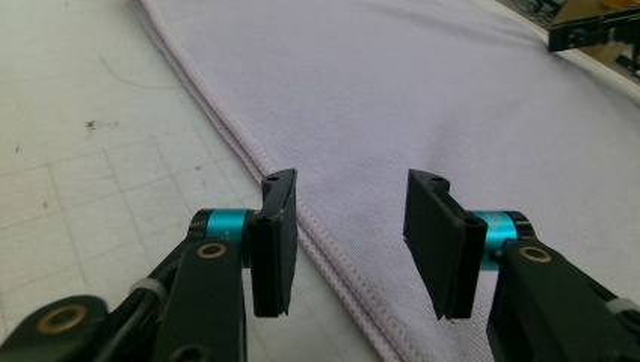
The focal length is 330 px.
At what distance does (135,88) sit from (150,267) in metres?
0.102

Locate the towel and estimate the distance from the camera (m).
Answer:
(423,106), 0.226 m

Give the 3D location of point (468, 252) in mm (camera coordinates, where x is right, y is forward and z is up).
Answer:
(32, 71, -16)

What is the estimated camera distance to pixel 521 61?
12.83 inches

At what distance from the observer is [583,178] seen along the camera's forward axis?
217 millimetres

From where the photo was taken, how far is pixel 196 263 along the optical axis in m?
0.065

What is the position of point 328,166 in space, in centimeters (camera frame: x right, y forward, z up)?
(0.4, 16.6, 0.7)

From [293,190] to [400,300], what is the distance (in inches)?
2.80

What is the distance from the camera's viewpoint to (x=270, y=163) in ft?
0.515

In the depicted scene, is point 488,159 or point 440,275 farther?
point 488,159

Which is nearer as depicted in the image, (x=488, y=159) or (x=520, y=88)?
(x=488, y=159)

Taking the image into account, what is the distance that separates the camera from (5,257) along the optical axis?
10.4cm

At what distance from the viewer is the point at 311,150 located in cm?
17.0

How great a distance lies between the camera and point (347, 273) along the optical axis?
13.1 centimetres

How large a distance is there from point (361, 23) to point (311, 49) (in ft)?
0.256

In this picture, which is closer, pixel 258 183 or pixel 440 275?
pixel 440 275

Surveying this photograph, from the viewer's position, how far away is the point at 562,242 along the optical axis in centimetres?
17.4

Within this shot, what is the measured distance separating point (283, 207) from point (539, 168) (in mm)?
203
